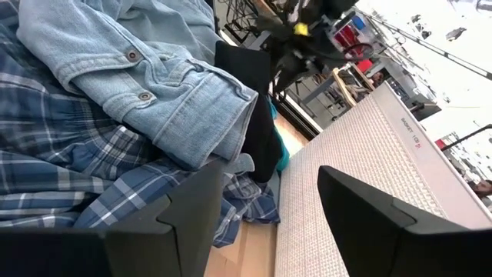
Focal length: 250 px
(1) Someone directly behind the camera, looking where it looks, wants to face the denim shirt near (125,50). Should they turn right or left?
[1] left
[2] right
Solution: 1
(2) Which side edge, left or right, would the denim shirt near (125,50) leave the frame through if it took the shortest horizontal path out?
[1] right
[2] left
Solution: 2
